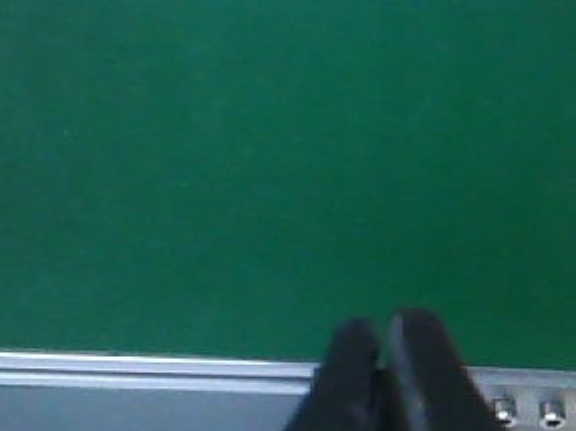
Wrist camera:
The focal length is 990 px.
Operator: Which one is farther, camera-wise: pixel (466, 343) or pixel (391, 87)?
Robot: Pixel (391, 87)
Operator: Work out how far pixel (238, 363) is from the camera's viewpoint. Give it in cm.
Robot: 28.0 cm
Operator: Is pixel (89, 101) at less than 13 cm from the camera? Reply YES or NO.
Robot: NO
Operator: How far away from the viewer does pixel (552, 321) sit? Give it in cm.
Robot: 28.3 cm
